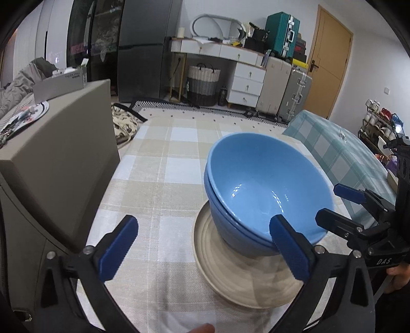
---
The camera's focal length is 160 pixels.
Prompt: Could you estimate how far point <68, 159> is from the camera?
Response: about 26.0 centimeters

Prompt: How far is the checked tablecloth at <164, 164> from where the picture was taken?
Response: about 32.7 centimeters

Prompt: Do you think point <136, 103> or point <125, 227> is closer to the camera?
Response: point <125, 227>

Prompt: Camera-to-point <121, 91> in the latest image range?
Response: about 140.5 centimeters

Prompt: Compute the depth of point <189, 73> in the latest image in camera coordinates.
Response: about 145.5 centimeters

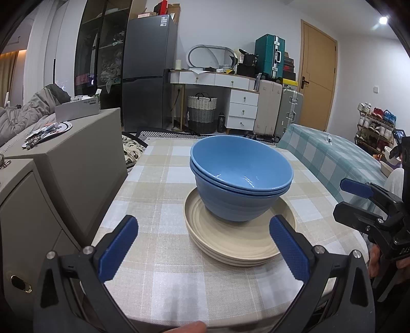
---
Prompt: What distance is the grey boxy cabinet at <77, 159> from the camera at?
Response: about 29.9 centimeters

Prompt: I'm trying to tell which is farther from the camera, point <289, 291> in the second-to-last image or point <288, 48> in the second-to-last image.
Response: point <288, 48> in the second-to-last image

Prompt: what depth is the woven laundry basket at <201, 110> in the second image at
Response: about 167.8 centimeters

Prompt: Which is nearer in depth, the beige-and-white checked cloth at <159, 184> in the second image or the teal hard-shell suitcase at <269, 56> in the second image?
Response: the beige-and-white checked cloth

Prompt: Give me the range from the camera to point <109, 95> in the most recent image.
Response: about 151.7 centimeters

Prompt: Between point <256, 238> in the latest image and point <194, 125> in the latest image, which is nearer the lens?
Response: point <256, 238> in the latest image

